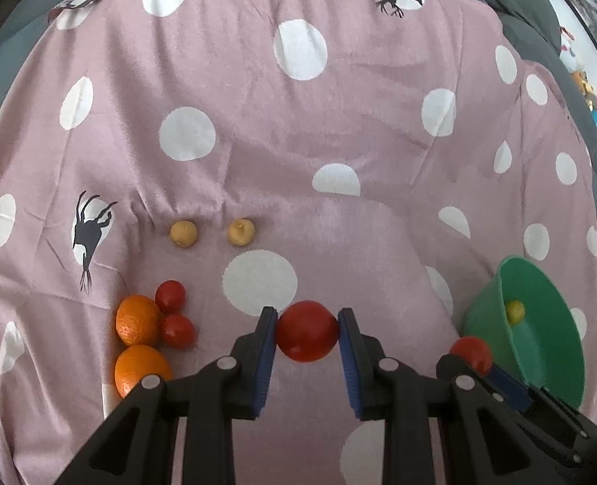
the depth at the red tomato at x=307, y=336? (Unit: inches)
4.1 inches
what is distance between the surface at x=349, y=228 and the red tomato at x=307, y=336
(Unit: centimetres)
18.7 centimetres
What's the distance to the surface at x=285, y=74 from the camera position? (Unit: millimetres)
239 millimetres
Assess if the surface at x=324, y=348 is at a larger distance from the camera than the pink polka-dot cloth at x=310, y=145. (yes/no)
no
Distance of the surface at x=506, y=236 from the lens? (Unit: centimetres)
34.9 centimetres
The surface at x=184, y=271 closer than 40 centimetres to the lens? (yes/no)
yes
